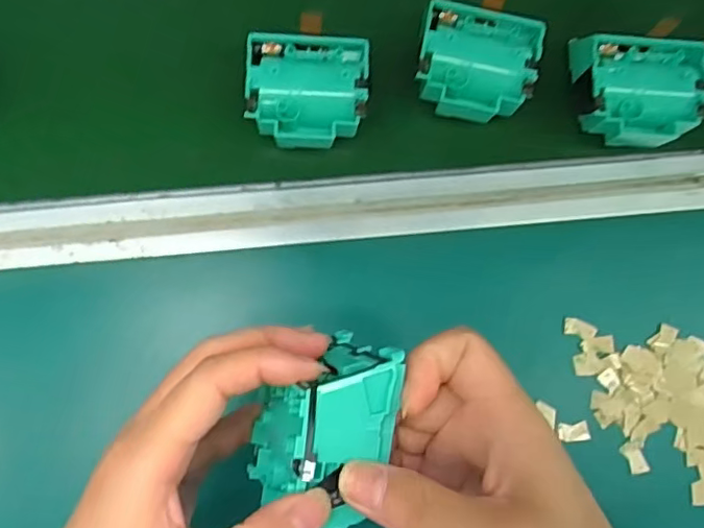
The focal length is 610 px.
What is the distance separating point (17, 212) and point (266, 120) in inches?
6.64

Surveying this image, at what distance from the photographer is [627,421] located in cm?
38.0

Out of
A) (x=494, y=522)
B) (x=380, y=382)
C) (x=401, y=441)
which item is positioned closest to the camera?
(x=494, y=522)

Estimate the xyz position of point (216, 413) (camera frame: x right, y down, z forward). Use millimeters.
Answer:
(-51, 56, 225)

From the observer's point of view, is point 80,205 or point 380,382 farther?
point 80,205

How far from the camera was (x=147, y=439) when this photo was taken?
21.7 centimetres

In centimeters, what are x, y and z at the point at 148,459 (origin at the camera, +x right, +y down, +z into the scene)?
(-7.2, 7.0, 21.5)

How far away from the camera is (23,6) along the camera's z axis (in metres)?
0.405

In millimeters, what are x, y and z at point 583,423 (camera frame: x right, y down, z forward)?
(143, 98, 380)

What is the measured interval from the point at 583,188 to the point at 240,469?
277mm

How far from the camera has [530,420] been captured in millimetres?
223

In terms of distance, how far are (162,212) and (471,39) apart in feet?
0.728

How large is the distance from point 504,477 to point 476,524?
2.1 centimetres

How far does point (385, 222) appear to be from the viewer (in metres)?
0.393

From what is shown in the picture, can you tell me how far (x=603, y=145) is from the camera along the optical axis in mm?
407

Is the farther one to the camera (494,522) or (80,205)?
(80,205)

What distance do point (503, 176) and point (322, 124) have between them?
4.97 inches

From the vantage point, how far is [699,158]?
16.18 inches

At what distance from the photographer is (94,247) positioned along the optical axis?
37.6cm

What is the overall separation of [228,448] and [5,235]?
21.2 cm

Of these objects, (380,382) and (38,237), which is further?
(38,237)

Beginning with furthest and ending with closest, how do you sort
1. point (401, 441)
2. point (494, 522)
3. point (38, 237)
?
point (38, 237) > point (401, 441) > point (494, 522)

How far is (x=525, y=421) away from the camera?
222mm
